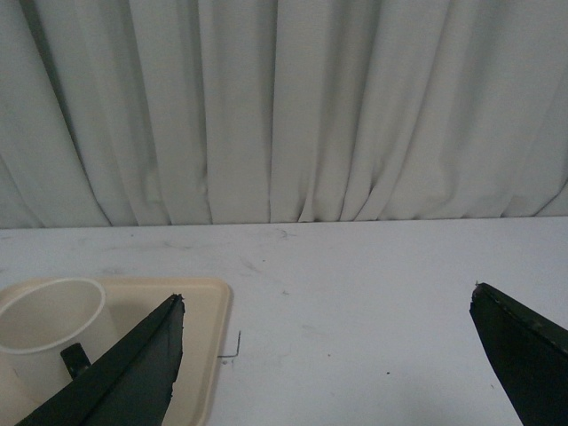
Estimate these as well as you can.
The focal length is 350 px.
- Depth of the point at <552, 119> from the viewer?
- Approximately 527 mm.
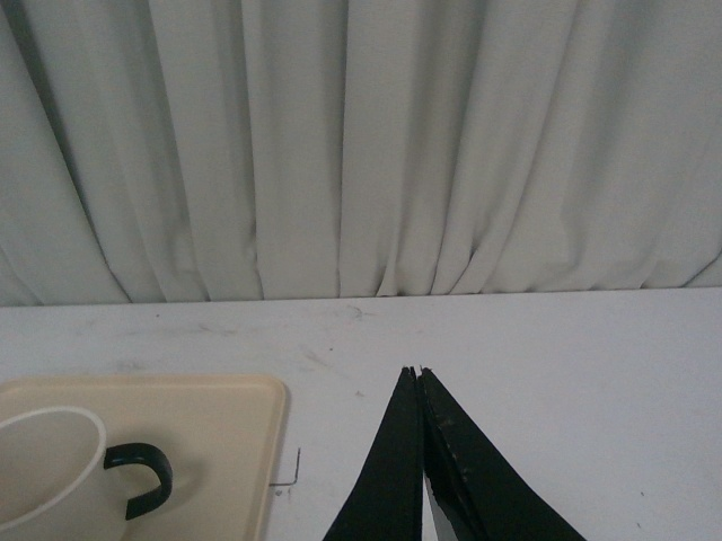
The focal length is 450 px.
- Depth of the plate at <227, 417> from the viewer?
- Approximately 433 mm.
